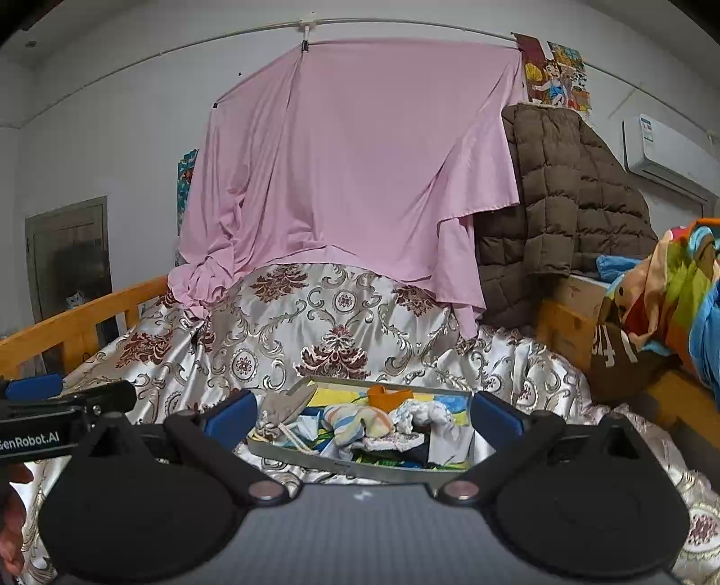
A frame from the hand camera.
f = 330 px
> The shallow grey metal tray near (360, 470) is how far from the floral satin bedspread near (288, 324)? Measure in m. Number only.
0.430
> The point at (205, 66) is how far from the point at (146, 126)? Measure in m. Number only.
0.395
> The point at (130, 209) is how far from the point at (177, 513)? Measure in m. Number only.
1.711
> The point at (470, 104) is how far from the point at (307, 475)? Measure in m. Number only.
1.296
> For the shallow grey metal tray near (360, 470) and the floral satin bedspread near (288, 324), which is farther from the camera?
floral satin bedspread
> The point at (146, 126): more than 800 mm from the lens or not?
Yes.
